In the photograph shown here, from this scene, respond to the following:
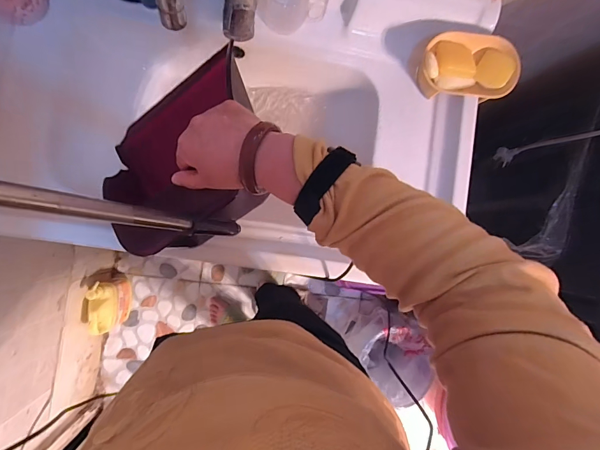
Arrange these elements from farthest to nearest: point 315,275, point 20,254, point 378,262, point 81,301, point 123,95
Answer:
point 81,301
point 20,254
point 123,95
point 315,275
point 378,262

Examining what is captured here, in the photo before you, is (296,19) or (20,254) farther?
(20,254)

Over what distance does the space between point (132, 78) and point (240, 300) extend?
87.1 centimetres

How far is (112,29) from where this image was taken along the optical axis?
577mm

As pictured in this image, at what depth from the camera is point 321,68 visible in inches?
23.97

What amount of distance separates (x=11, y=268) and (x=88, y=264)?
33.0cm

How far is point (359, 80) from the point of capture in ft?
1.977

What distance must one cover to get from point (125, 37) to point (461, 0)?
0.536 meters

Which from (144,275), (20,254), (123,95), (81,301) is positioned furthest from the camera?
(144,275)

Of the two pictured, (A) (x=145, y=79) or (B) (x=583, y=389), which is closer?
(B) (x=583, y=389)

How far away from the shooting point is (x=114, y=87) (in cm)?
60.4

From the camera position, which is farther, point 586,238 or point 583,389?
point 586,238

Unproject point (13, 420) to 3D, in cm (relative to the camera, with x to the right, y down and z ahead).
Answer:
(-63.8, 43.7, 80.7)

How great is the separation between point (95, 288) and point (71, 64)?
0.693 m

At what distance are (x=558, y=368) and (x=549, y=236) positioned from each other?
0.496m

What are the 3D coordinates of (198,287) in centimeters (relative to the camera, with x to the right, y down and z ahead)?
(-36.6, 22.4, 129.3)

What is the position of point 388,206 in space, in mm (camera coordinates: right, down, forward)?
(70, -15, 281)

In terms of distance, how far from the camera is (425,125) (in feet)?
1.933

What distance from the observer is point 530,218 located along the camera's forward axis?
0.622 m

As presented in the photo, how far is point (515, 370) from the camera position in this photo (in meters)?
0.187

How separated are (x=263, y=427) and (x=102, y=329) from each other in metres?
1.064

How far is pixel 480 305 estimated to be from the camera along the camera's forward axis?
22.6 cm

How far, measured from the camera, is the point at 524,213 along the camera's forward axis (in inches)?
25.64
